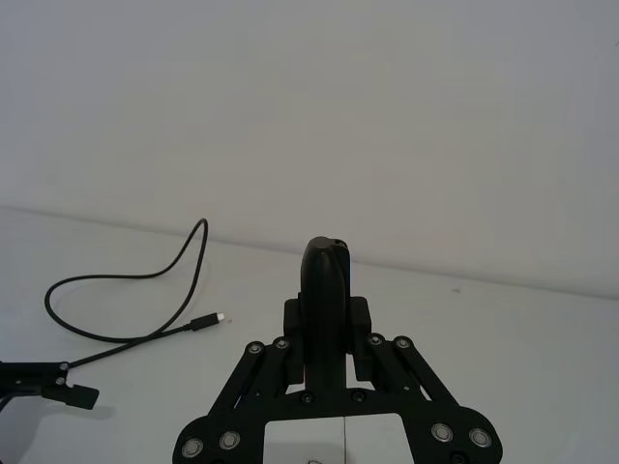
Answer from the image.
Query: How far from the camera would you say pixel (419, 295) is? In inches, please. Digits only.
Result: 16.2
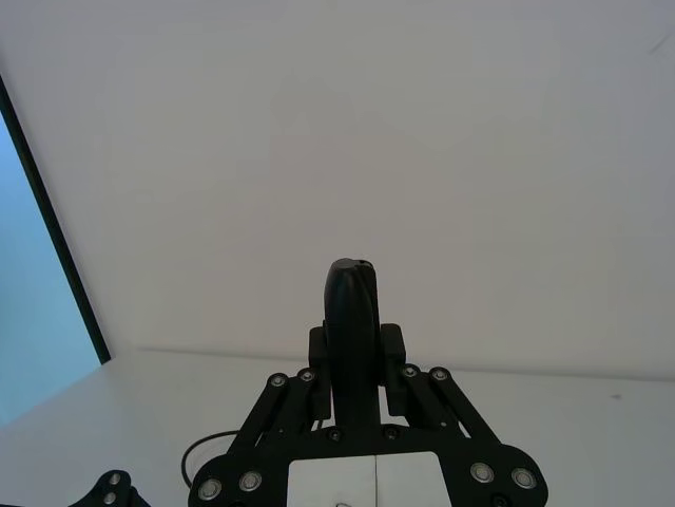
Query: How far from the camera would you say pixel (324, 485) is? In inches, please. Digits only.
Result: 3.8
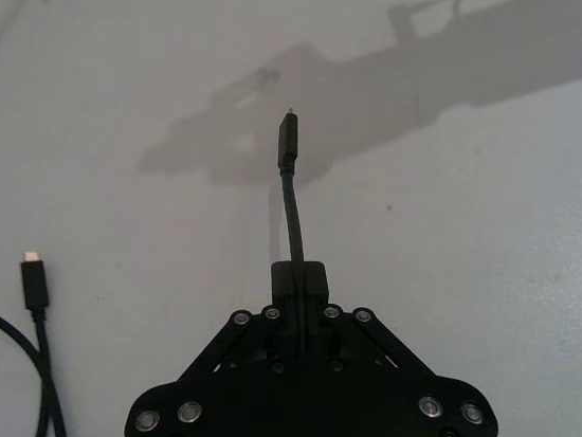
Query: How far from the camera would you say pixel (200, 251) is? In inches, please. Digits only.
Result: 8.0
